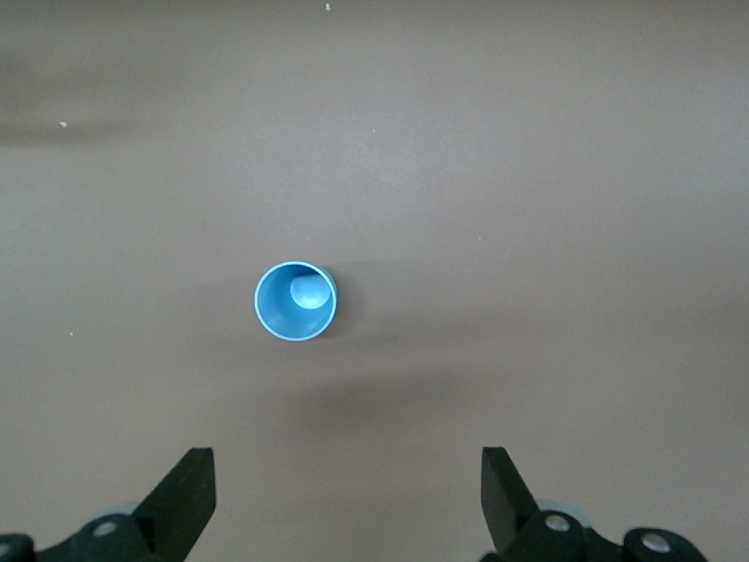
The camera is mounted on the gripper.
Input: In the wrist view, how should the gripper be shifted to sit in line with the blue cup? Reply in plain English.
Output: Translate 8.7 centimeters to the left and 2.0 centimeters up.
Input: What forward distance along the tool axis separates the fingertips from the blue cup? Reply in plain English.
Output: Roughly 38.7 centimeters ahead of the tips.
